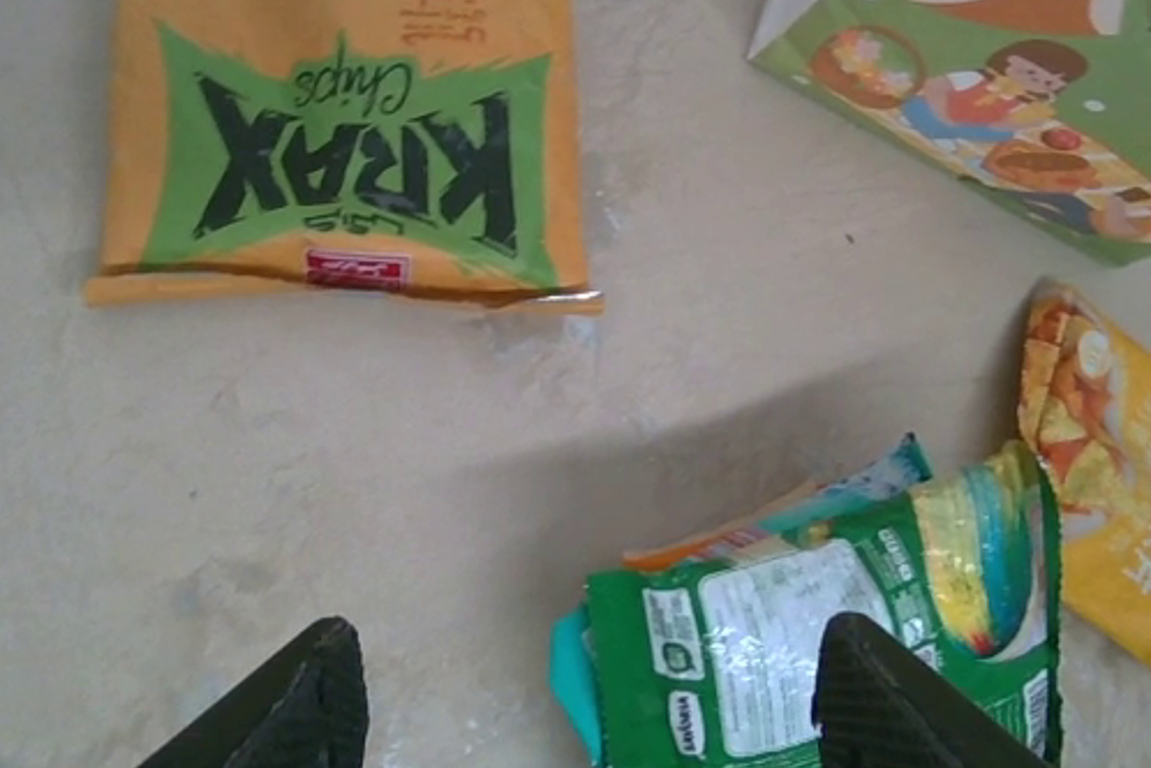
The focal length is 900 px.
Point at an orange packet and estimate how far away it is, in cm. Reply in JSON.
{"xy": [343, 105], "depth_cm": 28.5}
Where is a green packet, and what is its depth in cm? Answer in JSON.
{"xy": [708, 644], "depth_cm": 25.8}
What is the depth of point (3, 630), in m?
0.260
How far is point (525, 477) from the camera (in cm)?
31.8
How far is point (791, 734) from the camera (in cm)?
26.7
